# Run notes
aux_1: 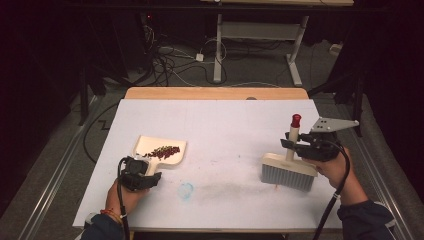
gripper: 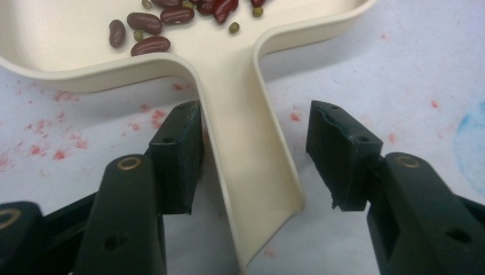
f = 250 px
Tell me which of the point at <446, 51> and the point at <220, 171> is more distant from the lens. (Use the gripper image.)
the point at <446, 51>

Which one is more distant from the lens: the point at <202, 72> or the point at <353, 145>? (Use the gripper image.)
the point at <202, 72>

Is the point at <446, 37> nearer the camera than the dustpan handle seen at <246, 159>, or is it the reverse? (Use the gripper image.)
the dustpan handle seen at <246, 159>

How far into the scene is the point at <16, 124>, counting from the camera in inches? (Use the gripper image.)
4.3 inches

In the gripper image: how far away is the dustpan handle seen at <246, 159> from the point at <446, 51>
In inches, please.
4.7 inches

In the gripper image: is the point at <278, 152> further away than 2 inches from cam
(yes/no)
yes

